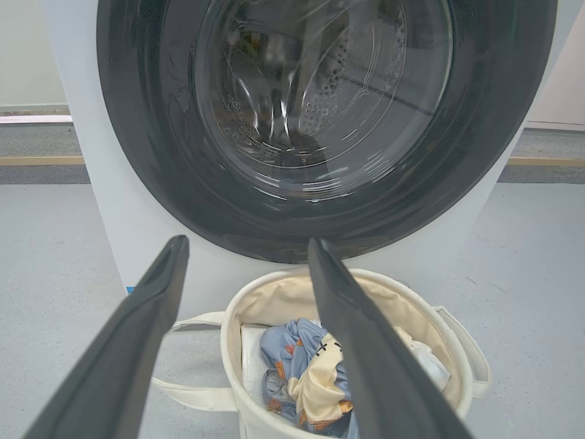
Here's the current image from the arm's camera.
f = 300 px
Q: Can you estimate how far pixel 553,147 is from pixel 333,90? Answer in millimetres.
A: 1418mm.
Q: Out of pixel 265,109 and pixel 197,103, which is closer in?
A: Pixel 197,103.
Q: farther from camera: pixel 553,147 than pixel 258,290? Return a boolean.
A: True
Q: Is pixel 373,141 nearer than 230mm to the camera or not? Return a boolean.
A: False
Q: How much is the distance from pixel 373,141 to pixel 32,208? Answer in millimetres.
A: 1061mm.
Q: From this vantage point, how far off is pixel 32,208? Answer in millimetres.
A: 877mm.
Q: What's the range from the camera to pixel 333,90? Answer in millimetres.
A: 400mm.
